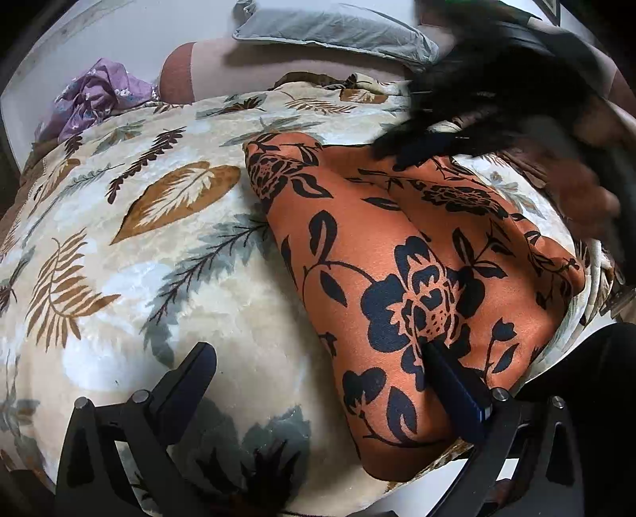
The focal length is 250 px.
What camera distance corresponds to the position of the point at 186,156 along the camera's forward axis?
0.269 meters

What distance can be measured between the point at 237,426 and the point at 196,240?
0.140m

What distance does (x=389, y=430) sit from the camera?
0.080 m

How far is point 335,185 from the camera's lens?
0.423ft

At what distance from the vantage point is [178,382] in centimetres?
7.2

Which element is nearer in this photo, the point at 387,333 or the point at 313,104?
the point at 387,333

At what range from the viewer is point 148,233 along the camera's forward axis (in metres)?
0.181

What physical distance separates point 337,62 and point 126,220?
2.006 ft

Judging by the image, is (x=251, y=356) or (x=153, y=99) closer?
(x=251, y=356)

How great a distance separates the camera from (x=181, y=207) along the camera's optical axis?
0.203 metres

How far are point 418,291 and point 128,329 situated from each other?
17.8 cm

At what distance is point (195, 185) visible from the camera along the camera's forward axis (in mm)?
225

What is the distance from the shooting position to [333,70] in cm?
47.4

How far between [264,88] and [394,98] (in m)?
0.336

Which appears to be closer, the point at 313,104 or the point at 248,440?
the point at 248,440

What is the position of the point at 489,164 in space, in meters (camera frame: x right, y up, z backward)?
(0.318, 0.199, -0.341)

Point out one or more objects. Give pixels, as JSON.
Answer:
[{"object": "pink bolster", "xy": [179, 75]}, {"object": "grey pillow", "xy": [329, 28]}, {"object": "crumpled purple cloth", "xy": [95, 95]}]

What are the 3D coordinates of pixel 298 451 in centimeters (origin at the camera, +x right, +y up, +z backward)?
(-1.0, -9.3, -10.3)
